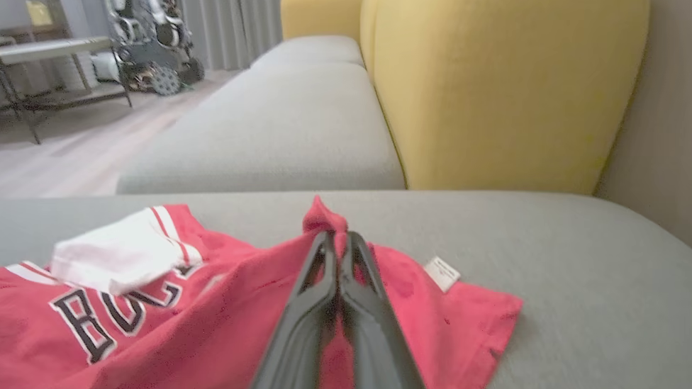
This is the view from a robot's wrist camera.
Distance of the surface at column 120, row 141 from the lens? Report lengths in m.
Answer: 1.778 m
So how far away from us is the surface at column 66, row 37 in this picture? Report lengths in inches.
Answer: 102.2 in
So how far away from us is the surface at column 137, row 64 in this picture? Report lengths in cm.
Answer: 274.6 cm
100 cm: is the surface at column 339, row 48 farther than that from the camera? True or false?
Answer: True
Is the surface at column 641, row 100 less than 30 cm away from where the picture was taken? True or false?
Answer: False
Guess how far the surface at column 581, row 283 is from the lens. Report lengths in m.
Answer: 0.308 m
